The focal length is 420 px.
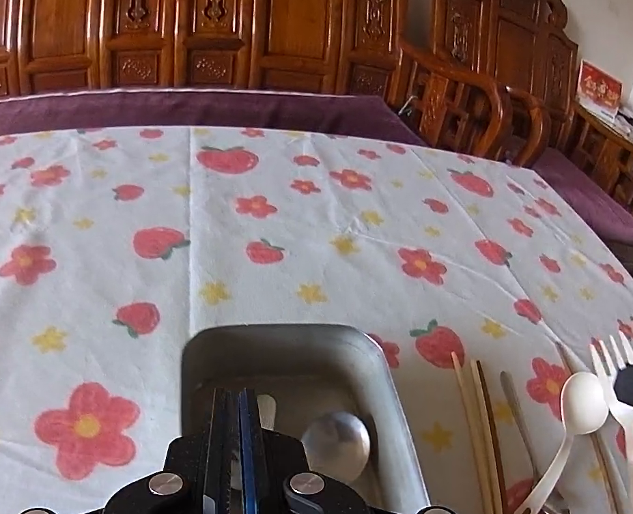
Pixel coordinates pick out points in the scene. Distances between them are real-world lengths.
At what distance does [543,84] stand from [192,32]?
50.10 inches

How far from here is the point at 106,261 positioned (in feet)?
1.11

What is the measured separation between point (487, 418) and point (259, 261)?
0.24m

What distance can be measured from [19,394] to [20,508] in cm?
8.4

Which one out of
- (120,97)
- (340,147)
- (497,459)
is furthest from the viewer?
(120,97)

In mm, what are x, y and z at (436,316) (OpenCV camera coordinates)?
(112, 52, 374)

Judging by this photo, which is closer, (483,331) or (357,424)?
(357,424)

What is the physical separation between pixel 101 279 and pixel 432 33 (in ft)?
4.37

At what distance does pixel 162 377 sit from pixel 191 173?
0.954ft

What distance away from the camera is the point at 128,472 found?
204 mm

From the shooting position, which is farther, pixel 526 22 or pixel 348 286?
pixel 526 22

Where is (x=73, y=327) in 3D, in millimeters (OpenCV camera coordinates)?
(-181, 52, 275)

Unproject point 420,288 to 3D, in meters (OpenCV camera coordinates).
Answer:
(0.101, 0.029, 0.398)

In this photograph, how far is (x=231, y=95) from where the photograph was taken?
41.80 inches

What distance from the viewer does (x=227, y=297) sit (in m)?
0.34

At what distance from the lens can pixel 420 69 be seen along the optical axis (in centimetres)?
112.0

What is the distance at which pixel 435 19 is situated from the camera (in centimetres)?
120.7

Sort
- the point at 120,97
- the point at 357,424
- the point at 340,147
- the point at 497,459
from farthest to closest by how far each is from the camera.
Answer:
1. the point at 120,97
2. the point at 340,147
3. the point at 497,459
4. the point at 357,424

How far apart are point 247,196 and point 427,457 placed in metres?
0.33

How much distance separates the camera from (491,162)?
2.469 feet

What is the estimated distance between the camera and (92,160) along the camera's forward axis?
475 mm

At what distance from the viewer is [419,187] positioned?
0.58 m
